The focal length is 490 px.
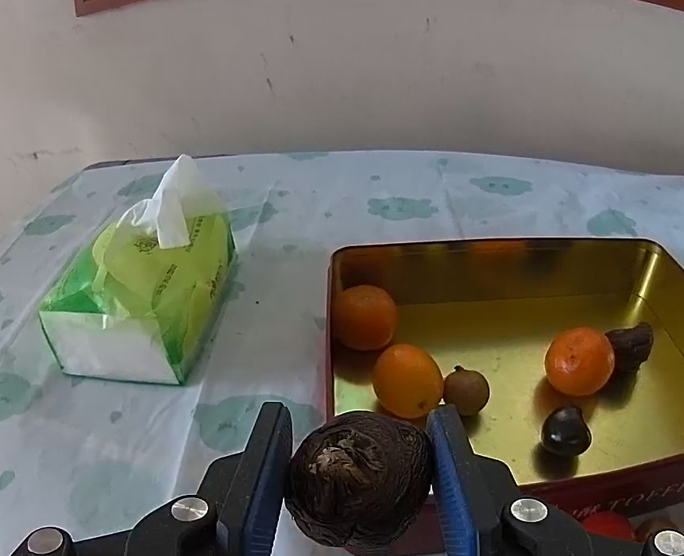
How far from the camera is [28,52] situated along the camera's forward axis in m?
0.694

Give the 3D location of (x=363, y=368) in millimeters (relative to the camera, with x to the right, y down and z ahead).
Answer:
(12, 53, 283)

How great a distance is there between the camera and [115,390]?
10.81 inches

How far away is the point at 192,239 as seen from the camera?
1.015 feet

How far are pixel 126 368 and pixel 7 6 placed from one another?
83.3 centimetres

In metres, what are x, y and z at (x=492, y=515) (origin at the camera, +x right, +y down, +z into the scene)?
(0.026, 0.042, 0.075)

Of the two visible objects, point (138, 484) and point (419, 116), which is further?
point (419, 116)

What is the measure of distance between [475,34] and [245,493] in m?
0.649

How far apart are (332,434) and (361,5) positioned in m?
0.629

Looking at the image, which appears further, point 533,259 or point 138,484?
point 533,259

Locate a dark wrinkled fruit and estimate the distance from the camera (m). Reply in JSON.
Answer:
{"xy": [359, 491], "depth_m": 0.097}

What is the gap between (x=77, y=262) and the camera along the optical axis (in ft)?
0.933

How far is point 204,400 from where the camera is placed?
266mm

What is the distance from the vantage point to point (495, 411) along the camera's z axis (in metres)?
0.252

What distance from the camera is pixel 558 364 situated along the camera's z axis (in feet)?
0.805

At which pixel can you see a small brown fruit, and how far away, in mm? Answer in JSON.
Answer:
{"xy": [466, 388], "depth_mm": 242}

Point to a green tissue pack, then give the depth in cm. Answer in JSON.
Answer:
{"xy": [141, 308], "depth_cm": 25.9}

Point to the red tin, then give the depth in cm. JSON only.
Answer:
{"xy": [657, 487], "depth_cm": 17.0}

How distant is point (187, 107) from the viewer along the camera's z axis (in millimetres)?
716

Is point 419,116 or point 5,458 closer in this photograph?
point 5,458

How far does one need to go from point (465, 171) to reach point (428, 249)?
24.9 centimetres
